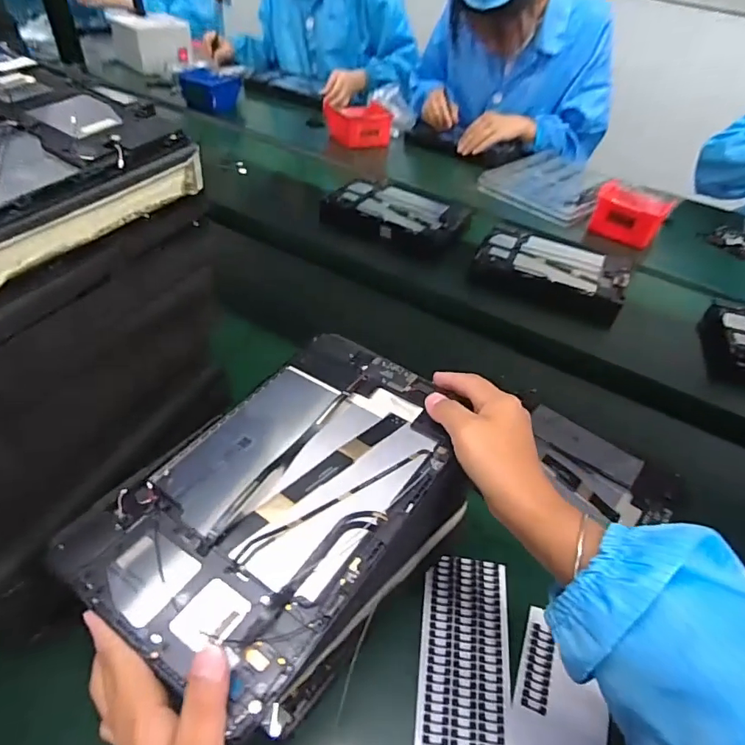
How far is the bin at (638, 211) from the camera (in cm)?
98.9
